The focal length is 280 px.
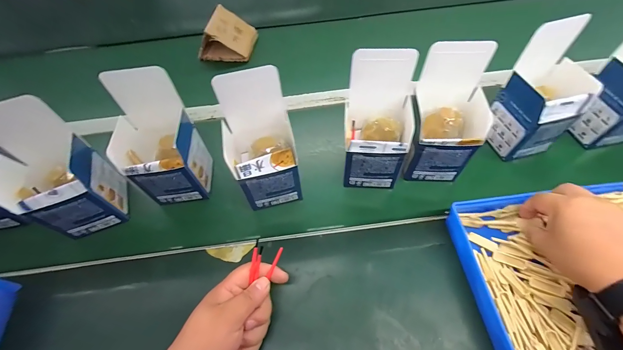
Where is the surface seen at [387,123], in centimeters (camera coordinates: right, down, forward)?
(10.8, -7.2, 39.4)

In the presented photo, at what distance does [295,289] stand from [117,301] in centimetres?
23.8

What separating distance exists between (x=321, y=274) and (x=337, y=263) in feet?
0.087

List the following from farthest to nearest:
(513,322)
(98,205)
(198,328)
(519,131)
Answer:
(519,131) → (98,205) → (513,322) → (198,328)

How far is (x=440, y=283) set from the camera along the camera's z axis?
359mm

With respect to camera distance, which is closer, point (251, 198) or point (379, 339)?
point (379, 339)

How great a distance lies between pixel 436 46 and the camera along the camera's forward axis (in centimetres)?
34.5

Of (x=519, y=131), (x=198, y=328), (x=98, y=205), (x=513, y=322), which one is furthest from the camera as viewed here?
(x=519, y=131)

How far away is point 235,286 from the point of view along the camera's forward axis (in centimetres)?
31.0

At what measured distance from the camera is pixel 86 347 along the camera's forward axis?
0.372 meters

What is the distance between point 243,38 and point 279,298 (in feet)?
1.849

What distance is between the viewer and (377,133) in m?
0.395

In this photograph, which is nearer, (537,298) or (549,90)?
(537,298)

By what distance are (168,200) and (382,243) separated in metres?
0.331

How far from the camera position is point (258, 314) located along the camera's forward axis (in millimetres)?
307

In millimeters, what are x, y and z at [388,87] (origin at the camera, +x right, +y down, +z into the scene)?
(106, -121, 383)

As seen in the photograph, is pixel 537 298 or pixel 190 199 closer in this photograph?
pixel 537 298

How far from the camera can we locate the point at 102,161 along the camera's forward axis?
0.420 m

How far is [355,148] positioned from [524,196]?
0.229m

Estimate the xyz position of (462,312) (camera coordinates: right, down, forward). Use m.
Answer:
(0.186, 0.168, 0.342)

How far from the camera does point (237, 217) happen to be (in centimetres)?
43.8

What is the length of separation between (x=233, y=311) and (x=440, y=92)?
38.0 cm

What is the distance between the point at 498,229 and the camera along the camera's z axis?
0.382m
